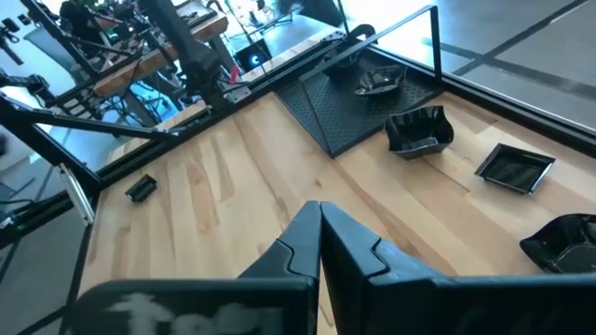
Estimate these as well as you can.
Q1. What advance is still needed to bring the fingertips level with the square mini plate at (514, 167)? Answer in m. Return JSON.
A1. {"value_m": 0.249}

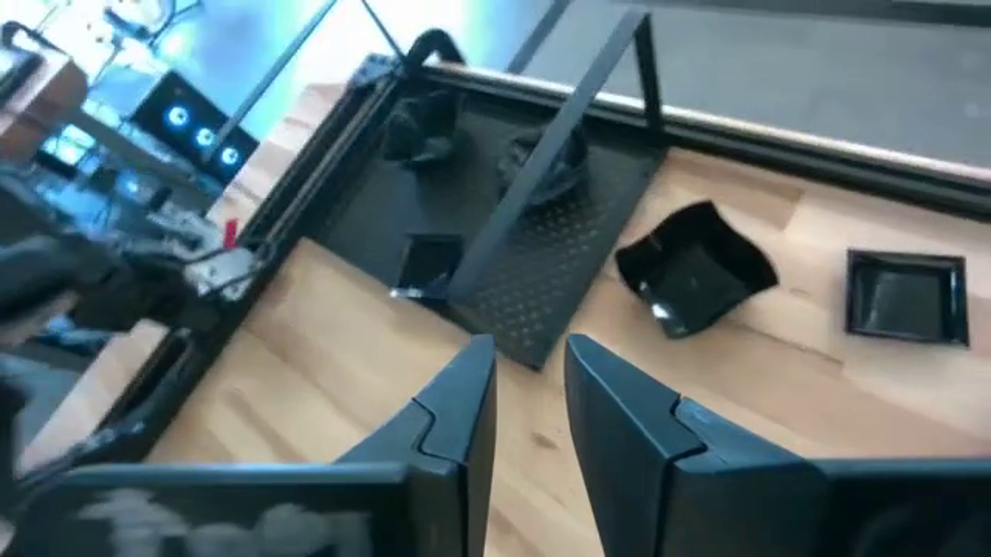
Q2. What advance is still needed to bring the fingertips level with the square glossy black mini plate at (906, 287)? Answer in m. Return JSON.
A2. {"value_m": 0.208}

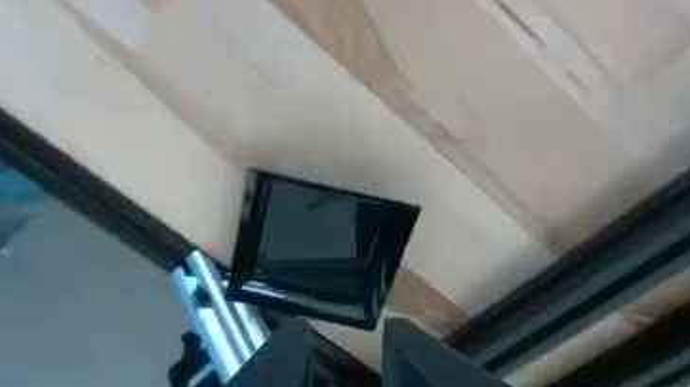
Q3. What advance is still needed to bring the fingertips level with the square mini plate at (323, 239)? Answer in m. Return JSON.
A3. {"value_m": 0.123}

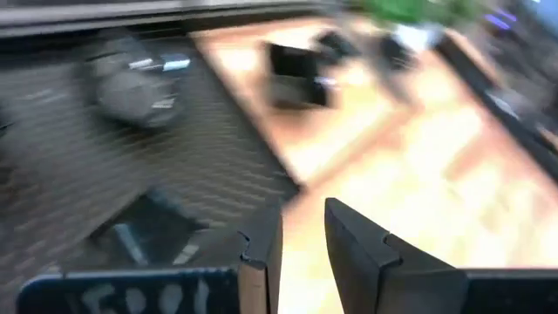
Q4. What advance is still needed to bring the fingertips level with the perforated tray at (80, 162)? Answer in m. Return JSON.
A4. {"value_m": 0.106}

